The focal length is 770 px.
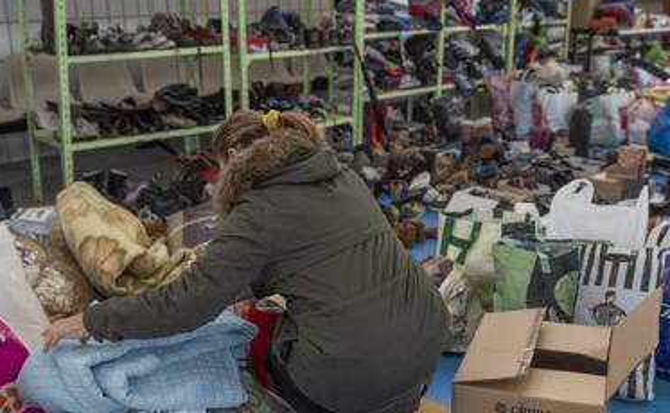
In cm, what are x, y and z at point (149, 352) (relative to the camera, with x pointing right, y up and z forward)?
(-52, -41, 216)

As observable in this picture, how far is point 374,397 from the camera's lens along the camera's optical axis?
2.14 metres

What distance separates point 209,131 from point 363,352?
10.5 ft

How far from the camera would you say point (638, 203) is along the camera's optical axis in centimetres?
301

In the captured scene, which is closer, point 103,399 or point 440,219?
point 103,399

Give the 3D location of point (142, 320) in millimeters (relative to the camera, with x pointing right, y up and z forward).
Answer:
(-489, -291, 1959)

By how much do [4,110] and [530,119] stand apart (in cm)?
413

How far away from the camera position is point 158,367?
216cm

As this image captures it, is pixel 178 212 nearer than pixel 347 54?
Yes

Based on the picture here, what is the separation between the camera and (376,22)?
6.15 metres

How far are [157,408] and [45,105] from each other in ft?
10.9

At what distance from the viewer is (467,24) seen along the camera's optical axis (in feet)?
22.4

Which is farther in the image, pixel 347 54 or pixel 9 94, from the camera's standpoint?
pixel 347 54

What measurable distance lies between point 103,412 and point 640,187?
11.5 feet

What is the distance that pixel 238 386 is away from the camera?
2.24 meters

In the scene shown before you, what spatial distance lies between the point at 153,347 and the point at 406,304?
0.73 metres

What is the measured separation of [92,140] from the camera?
4.55m

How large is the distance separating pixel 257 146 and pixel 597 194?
118 inches

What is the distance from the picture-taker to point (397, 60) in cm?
652

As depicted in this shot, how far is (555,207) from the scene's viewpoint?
3.18m

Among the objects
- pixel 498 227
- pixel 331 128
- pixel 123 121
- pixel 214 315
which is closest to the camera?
pixel 214 315

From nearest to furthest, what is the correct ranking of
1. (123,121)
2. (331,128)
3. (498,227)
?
(498,227)
(123,121)
(331,128)

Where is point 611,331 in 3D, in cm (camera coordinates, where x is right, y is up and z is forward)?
(83, -38, 228)
